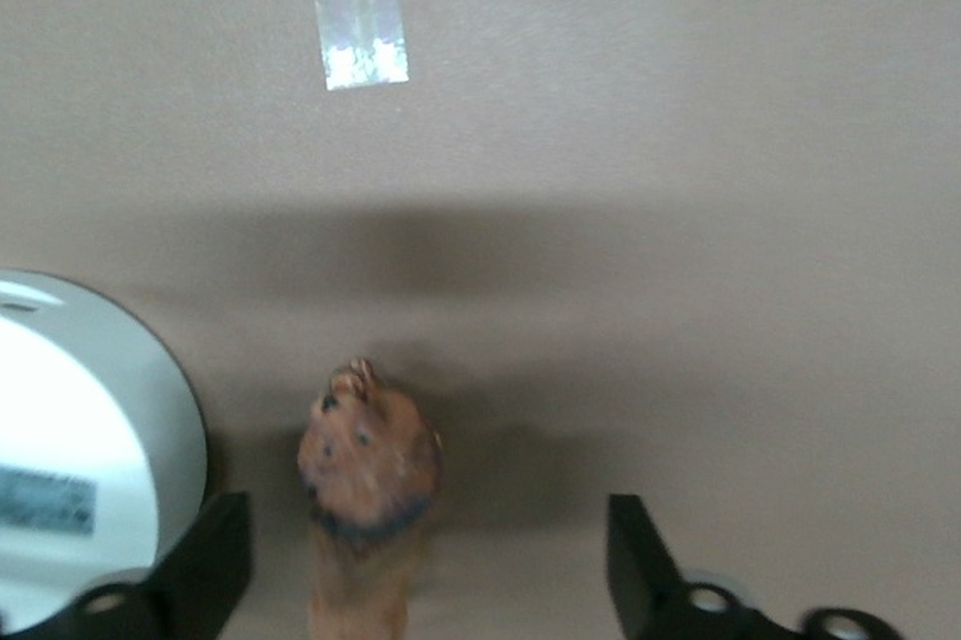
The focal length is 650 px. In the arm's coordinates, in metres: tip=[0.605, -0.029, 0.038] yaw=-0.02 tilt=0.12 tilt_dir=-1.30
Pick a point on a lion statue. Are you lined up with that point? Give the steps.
Lion statue: pixel (367, 470)
Spot straight below the gripper: (430, 513)
Offset right in the image: about -0.012 m
Offset up in the image: about 0.026 m
Image right, in the arm's axes = (cos(yaw), sin(yaw)) = (cos(-0.02), sin(-0.02)) = (1.000, -0.020)
Image up, in the arm's axes = (-sin(yaw), cos(yaw)) = (0.020, 1.000)
Move = offset right * image right + offset up * image up = -0.012 * (1.000, -0.020) + 0.026 * (0.020, 1.000) = (-0.011, 0.026) m
Target = tip + move = (0.605, -0.029) + (-0.011, 0.026) = (0.594, -0.003) m
Length of the move = sqrt((-0.011)^2 + 0.026^2) = 0.028 m
Lined up (within 0.02 m)? 0.028 >= 0.02, so no
